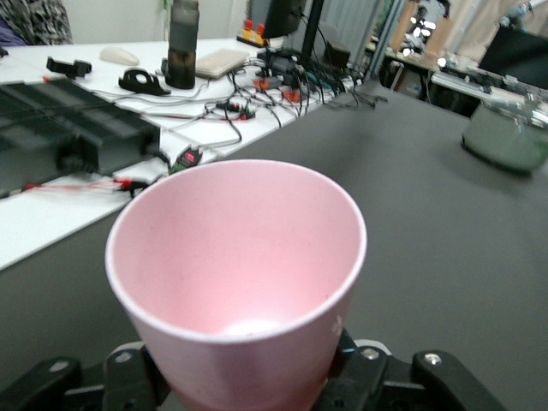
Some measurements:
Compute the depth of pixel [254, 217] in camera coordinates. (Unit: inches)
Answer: I'd say 5.4 inches.
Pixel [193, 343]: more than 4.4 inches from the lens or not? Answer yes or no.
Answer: No.
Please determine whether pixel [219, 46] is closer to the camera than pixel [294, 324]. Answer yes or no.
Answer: No.
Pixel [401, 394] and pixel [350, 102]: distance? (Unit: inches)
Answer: About 46.2 inches.
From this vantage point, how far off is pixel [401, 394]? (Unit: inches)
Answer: Somewhere near 4.0 inches.
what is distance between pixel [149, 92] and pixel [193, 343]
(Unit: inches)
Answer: 33.8 inches or so.
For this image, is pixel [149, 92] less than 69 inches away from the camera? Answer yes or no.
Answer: Yes.
